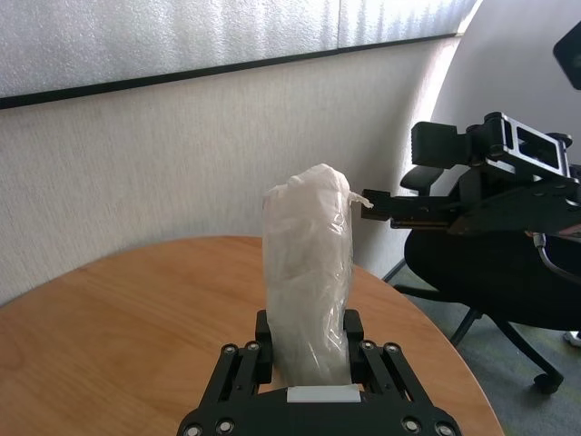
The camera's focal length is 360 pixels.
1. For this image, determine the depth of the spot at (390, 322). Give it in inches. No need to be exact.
17 in
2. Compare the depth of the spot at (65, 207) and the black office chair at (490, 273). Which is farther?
The black office chair at (490, 273)
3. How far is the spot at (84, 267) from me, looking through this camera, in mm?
523 mm
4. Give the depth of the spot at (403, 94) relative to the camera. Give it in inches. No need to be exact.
44 in
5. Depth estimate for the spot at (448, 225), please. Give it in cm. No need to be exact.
24 cm
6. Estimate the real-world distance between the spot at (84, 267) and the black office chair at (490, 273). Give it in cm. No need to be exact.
91 cm
